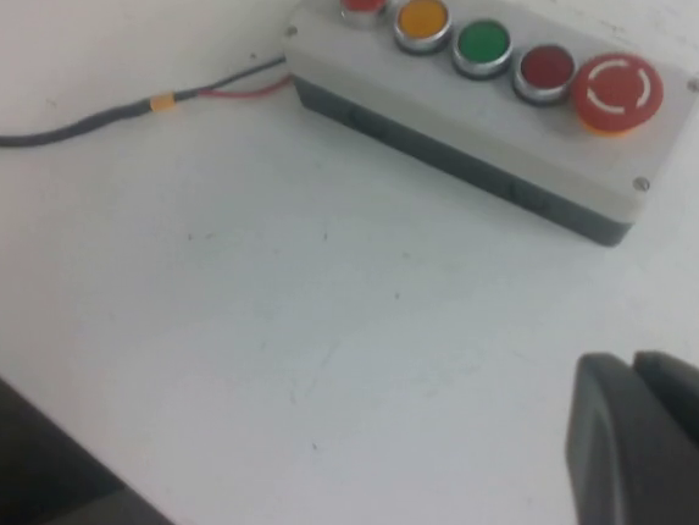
How far is the box @ x=473, y=101 from where the picture was taken?
[A] 213 mm [B] 75 mm [C] 126 mm [D] 359 mm
Answer:
[D]
which one is more distant point x=636, y=470 or point x=384, y=436
[A] point x=636, y=470 [B] point x=384, y=436
Answer:
[B]
depth of point x=412, y=15
[A] 681 mm [B] 195 mm [C] 1273 mm [D] 365 mm
Answer:
[D]
How far is point x=336, y=97 from me, looking through this camera?
[A] 790 mm [B] 408 mm
Answer:
[B]
Along the viewing direction, how far away is point x=217, y=318?
[A] 407 mm [B] 276 mm [C] 601 mm [D] 187 mm
Answer:
[A]
From the camera, how far is point x=392, y=460?
[A] 370 mm [B] 642 mm
Answer:
[A]
